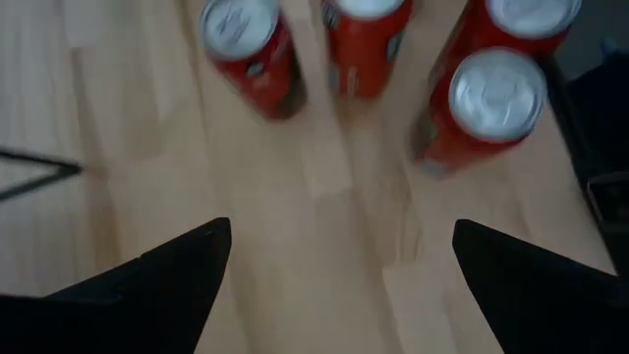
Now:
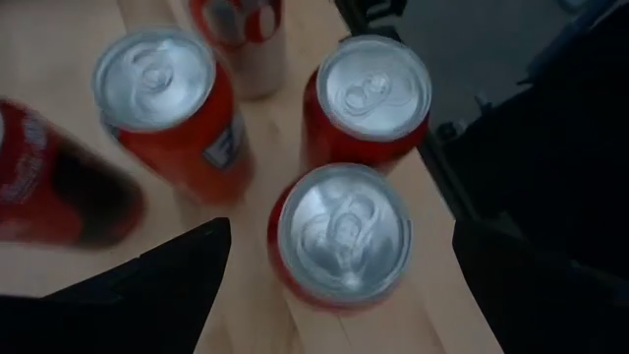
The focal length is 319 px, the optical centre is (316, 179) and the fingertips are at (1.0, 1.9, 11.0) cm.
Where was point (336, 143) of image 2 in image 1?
[490, 38]
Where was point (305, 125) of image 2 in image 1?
[457, 30]
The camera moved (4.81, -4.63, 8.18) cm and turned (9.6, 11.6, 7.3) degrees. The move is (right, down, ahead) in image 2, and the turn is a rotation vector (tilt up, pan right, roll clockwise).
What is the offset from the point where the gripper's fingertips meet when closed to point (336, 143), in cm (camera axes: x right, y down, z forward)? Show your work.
Match in image 1: (490, 38)
Lens distortion: small
With the camera's turn undone = (490, 38) rotated by (-9.6, -11.6, -7.3) degrees = (393, 92)
Parallax in x = 393 - 336 = 57 px
Pixels from centre = 393 - 316 = 77 px
Depth = (focal length * move right - pixels from centre * move ahead) / parallax = (319 * 4.81 - 77 * 8.18) / 57 = (1534.39 - 629.86) / 57 = 904.53 / 57 = 15.9 cm
Right of the camera = (x - centre x) * depth / focal length = (336 - 316) * 15.9 / 319 = 1.0 cm
Down from the camera = (y - centre y) * depth / focal length = (143 - 179) * 15.9 / 319 = -1.8 cm
From the fingertips = (right, down, depth) - fingertips = (1.0, -1.8, 15.9) - (1.0, 1.9, 11.0) = (0.0, -3.7, 4.9) cm
Would the fingertips close on that exact spot? no
